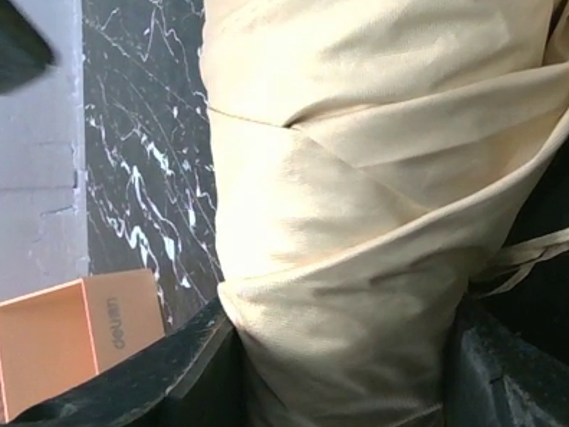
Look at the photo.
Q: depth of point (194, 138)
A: 0.31 metres.
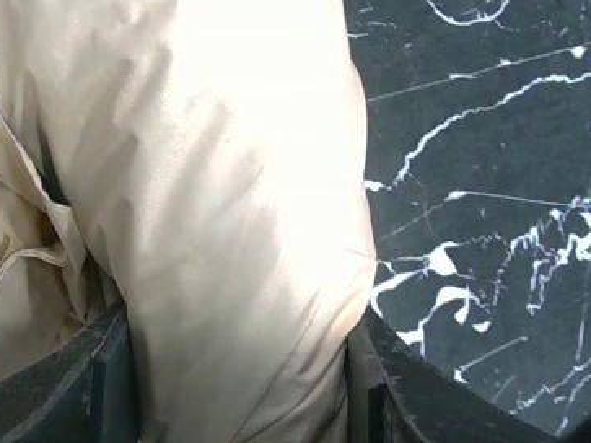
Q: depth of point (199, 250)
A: 0.11 metres.
